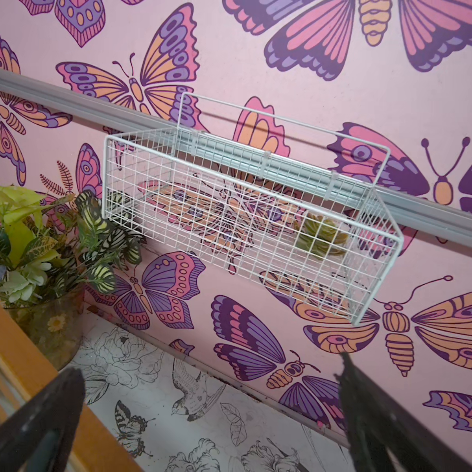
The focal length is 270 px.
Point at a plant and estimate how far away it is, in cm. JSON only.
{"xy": [30, 259], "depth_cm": 38.5}
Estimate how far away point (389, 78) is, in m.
0.31
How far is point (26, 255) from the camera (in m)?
0.39
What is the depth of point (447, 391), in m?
0.42
